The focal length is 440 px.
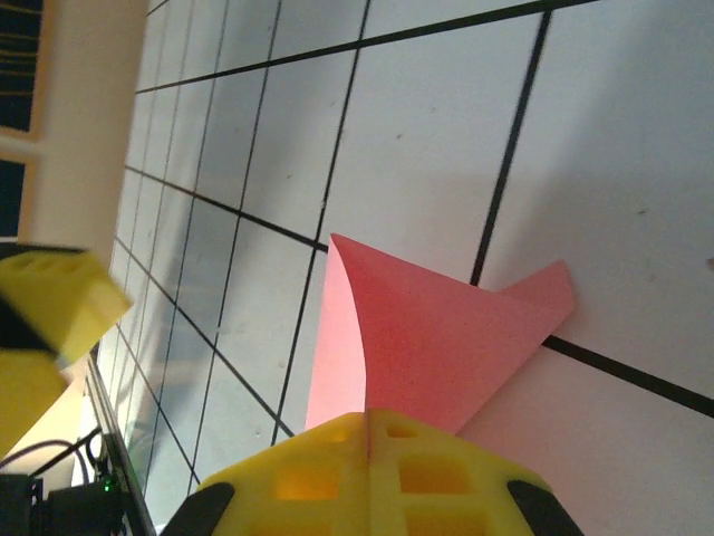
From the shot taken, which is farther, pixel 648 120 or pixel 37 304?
pixel 37 304

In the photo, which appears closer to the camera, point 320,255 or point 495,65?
point 495,65

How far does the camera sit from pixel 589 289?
12.2cm

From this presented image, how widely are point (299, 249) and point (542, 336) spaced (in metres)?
0.145

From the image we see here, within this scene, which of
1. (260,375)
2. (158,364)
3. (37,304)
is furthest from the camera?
(158,364)

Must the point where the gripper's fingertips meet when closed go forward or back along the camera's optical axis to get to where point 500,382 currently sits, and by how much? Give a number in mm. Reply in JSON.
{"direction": "forward", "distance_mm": 37}

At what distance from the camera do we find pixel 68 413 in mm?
723

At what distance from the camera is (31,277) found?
0.188m

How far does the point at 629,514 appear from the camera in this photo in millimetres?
110

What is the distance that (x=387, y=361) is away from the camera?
0.111 meters

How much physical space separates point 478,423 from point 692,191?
0.090 metres

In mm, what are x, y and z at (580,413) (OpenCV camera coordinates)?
(62, 39, 121)

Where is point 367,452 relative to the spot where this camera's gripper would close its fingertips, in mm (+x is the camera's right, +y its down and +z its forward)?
(0, -5, -22)

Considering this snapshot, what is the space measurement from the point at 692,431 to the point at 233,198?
28.4 cm

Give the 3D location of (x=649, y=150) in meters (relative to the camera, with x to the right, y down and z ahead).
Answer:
(0.076, -0.032, 0.112)

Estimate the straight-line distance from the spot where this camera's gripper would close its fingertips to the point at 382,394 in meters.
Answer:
0.018

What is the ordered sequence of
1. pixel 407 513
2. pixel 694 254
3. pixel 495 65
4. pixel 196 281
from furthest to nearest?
pixel 196 281
pixel 495 65
pixel 694 254
pixel 407 513

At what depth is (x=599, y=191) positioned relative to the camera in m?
0.121

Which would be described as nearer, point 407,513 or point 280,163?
point 407,513

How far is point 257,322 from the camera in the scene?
273 mm

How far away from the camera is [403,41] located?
0.617 feet

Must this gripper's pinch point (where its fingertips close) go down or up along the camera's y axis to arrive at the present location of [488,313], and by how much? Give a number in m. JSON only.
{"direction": "up", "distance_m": 0.023}

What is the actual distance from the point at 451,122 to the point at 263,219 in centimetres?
14.8

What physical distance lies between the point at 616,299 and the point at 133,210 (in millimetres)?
567

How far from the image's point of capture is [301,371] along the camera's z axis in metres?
0.230

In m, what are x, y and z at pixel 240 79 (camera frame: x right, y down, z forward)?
(-0.085, -0.141, 0.321)

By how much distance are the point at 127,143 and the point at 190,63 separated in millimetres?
255
